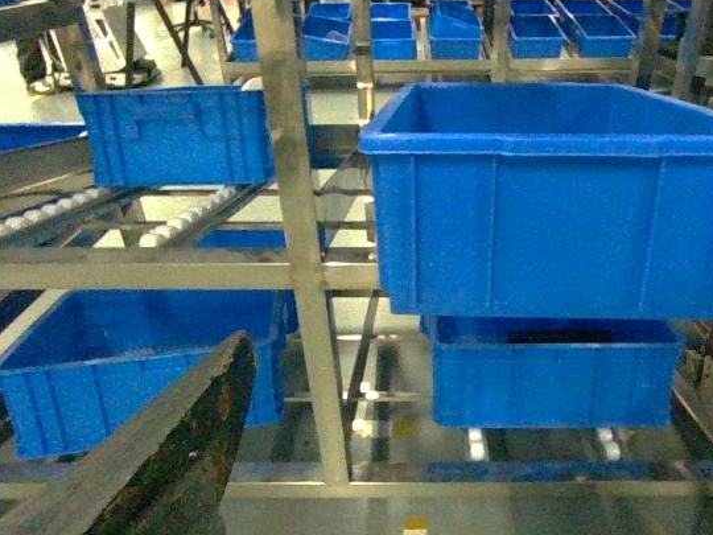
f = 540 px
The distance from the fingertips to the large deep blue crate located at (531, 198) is 0.363 metres.
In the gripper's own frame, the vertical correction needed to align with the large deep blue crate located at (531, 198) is 0.137 metres down.
